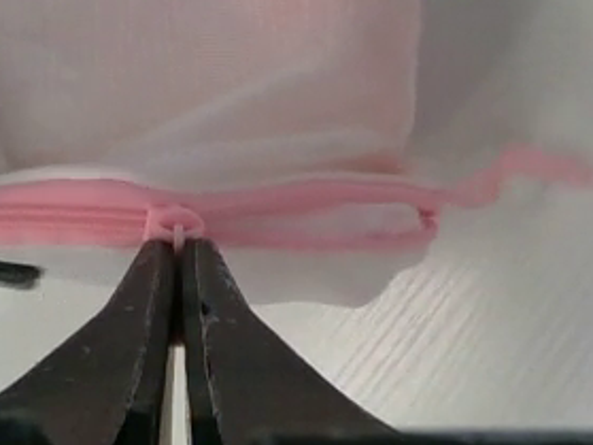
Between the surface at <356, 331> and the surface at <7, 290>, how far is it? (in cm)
16.2 cm.
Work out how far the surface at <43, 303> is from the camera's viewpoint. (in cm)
36.5 cm.
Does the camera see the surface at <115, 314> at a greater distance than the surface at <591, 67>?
No.
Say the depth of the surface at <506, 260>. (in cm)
30.1 cm.
